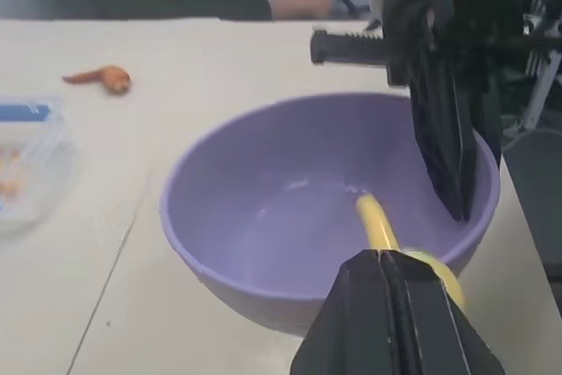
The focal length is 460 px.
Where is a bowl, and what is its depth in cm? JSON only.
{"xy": [260, 216], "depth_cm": 23.2}
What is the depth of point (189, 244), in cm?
19.2
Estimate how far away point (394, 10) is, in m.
0.211
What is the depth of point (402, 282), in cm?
7.2
